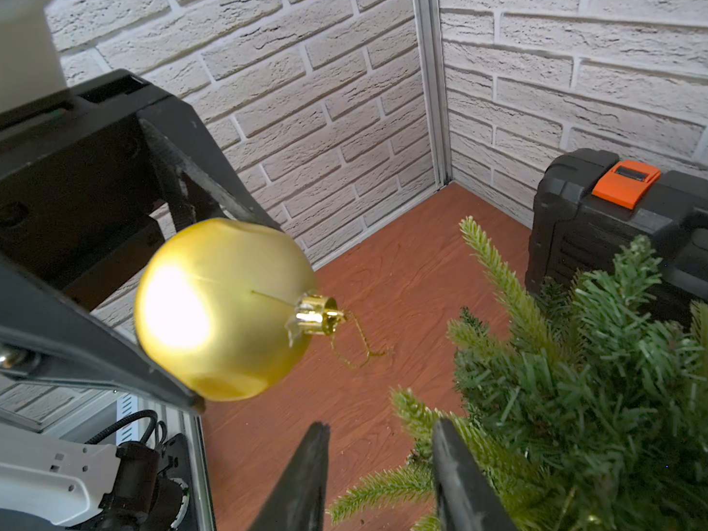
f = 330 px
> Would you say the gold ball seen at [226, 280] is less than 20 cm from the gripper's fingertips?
Yes
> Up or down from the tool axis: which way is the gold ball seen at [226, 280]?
Up
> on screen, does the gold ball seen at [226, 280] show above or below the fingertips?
Above
